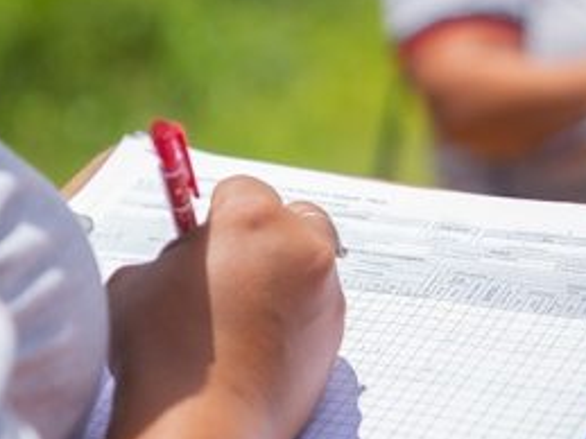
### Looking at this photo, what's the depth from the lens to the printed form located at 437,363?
1.27 m

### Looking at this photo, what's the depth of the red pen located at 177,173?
1.28 m

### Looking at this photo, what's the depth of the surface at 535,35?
2.24 m

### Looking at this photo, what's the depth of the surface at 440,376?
1.26 m

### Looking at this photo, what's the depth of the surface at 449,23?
2.22 m

